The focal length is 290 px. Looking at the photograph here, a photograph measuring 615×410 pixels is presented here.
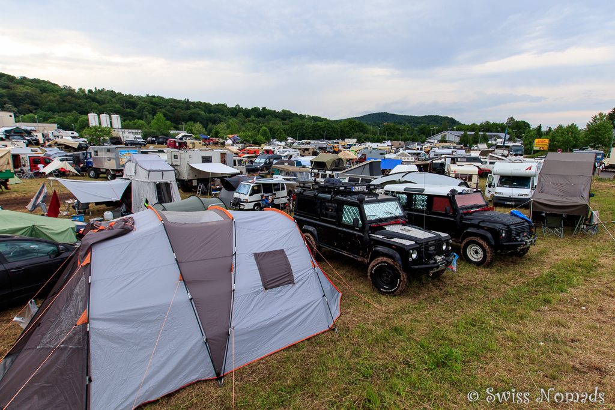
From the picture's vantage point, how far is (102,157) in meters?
24.1

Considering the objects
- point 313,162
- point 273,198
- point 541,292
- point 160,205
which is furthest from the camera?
point 313,162

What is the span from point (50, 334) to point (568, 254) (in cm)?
1263

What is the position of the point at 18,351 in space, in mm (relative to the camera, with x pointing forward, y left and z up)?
(4148, 4144, -2104)

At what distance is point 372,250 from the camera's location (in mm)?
7012

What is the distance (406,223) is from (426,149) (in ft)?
192

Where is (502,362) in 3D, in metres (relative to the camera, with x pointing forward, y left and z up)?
(4.49, -3.04, -2.45)

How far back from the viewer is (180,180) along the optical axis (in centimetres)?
2086

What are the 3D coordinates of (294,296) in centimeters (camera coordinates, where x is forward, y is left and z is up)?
(541, 24, -172)

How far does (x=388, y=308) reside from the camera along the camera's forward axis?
6.21 metres

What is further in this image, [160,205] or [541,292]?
[160,205]

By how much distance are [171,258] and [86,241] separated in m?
1.35

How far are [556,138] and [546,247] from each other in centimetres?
5574

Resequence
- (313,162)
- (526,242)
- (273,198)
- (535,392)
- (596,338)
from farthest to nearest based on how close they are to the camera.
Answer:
(313,162) → (273,198) → (526,242) → (596,338) → (535,392)

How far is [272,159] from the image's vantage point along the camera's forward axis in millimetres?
31656

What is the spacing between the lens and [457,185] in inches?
486

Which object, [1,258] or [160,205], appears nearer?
[1,258]

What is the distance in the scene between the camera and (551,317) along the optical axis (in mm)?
5641

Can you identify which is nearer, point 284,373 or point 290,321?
point 284,373

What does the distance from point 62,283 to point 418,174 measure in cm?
1583

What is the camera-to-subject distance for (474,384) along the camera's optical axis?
4.09 metres

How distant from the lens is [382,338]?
16.8ft

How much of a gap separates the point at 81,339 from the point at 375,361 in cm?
419
